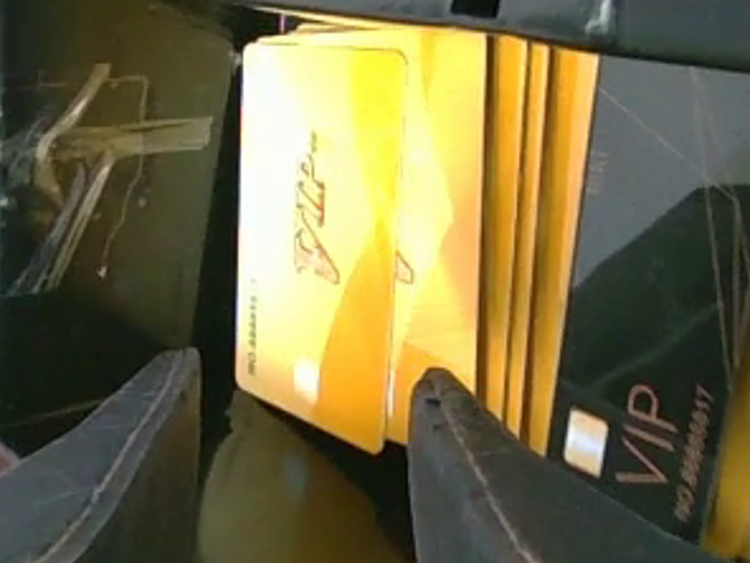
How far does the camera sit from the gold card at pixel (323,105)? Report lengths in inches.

Seen from the camera, the gold card at pixel (323,105) lies at a depth of 8.6 inches.

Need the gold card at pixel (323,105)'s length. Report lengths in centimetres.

A ruler laid along the gold card at pixel (323,105) would read about 8.5 centimetres.

